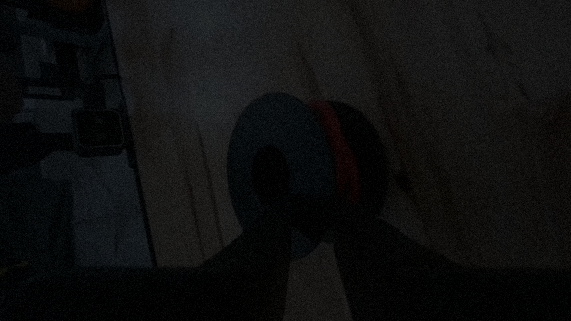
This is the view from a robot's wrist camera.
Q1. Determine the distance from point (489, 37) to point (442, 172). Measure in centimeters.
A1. 4.9

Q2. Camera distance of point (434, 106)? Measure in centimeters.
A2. 11.1

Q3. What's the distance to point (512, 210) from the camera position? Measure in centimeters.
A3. 9.6

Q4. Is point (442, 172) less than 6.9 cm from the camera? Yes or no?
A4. No

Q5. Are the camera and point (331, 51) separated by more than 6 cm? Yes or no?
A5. Yes

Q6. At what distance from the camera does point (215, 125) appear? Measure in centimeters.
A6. 21.6

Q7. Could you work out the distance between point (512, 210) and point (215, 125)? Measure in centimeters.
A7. 18.0

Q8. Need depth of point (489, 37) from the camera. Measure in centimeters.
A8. 9.7

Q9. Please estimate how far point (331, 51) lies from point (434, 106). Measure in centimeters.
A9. 5.6

